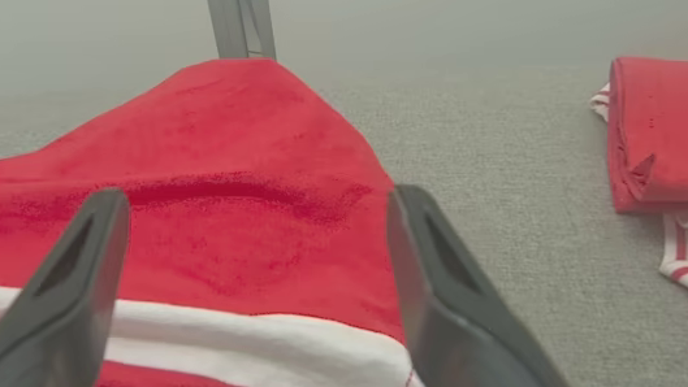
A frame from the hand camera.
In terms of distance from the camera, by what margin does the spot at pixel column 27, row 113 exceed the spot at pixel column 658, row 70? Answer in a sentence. The additional distance from the camera to the spot at pixel column 27, row 113, beyond the spot at pixel column 658, row 70, is 123 millimetres.
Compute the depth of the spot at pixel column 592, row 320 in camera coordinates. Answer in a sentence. The estimated depth of the spot at pixel column 592, row 320 from the camera is 251 millimetres.
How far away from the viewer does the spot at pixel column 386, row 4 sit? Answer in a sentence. Looking through the camera, the spot at pixel column 386, row 4 is about 746 millimetres away.
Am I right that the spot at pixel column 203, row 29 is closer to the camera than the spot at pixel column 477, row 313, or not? No.
